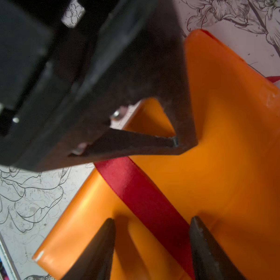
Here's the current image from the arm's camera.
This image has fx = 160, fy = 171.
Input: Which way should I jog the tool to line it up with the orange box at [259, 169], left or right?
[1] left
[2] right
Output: 2
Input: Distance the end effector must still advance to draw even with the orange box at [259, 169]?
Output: 1.5 centimetres.
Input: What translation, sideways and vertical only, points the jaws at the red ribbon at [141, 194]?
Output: 0.8 centimetres left, 1.7 centimetres up.
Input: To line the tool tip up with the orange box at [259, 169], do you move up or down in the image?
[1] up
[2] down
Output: 1
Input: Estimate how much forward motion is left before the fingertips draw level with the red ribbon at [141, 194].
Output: 0.8 centimetres.
